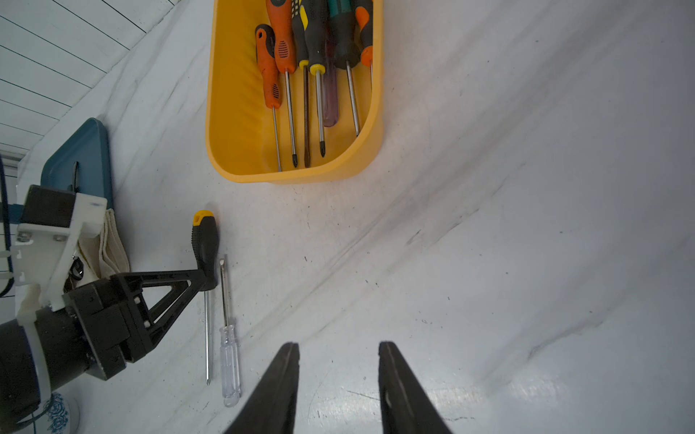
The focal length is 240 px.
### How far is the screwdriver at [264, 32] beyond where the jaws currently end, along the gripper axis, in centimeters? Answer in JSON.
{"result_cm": 25.3}

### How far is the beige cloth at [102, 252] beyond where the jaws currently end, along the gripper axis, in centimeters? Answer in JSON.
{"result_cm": 22.1}

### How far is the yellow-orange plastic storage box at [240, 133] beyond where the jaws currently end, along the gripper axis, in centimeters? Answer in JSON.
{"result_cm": 20.1}

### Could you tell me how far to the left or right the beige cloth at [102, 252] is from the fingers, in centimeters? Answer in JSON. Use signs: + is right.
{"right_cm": -33.6}

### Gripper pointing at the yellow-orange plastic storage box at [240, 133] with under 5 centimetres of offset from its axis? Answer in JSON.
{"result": false}

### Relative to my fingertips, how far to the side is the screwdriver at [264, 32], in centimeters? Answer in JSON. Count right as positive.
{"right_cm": -8.2}

